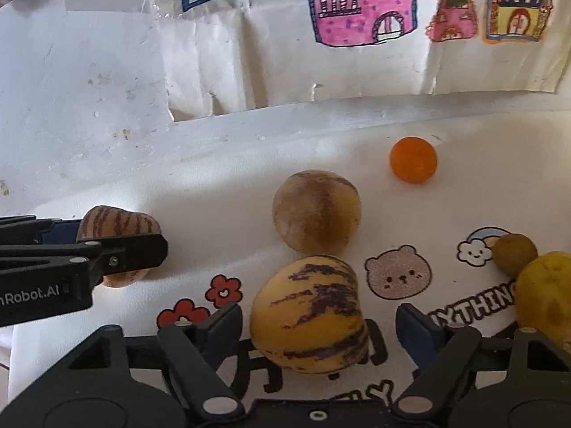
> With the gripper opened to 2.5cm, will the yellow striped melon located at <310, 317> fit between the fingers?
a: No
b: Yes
a
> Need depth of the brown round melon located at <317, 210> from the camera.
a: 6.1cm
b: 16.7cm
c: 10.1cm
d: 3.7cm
b
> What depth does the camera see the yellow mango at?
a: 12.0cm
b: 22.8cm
a
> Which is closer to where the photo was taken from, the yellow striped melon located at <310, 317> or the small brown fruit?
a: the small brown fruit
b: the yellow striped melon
b
